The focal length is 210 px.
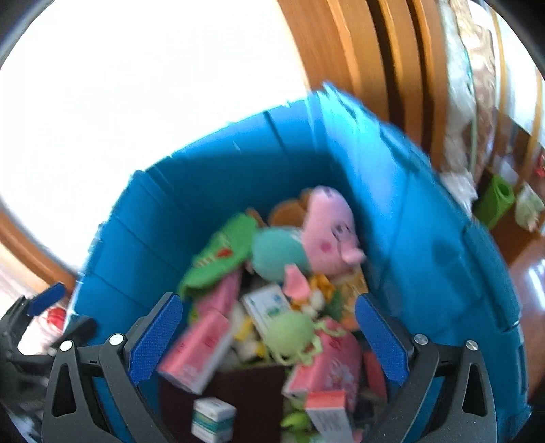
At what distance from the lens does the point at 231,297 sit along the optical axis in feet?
1.019

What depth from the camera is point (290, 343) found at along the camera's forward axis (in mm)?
229

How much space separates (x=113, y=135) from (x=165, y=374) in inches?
25.89

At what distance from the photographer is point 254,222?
0.384 metres

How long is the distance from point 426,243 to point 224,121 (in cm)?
58.3

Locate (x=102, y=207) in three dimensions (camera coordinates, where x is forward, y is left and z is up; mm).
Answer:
(640, 662, 103)

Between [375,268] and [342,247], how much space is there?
0.181 feet

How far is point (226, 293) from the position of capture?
1.021 feet

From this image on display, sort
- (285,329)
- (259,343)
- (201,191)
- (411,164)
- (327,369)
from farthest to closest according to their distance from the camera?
(201,191) → (259,343) → (285,329) → (327,369) → (411,164)

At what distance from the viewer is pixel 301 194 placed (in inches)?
16.05

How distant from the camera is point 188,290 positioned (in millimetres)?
335

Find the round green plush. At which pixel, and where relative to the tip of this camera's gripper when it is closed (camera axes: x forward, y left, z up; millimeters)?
(290, 331), offset (107, -25, -82)

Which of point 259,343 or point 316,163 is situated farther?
point 316,163

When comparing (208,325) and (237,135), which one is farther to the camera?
(237,135)

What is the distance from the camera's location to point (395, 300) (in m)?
0.198

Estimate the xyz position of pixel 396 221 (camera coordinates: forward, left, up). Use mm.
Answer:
(174, -123, 12)

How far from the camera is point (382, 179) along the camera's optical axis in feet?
0.601

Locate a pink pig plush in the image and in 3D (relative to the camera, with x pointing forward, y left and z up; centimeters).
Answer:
(330, 235), at (27.7, -8.5, -0.3)

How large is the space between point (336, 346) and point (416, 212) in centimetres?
17.7

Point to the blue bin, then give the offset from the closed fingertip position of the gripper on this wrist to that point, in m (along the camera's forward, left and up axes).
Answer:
[426, 239], offset (-0.002, -0.119, 0.032)

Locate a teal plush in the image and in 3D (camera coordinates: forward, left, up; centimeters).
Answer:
(276, 252), at (31.2, -1.2, -2.9)
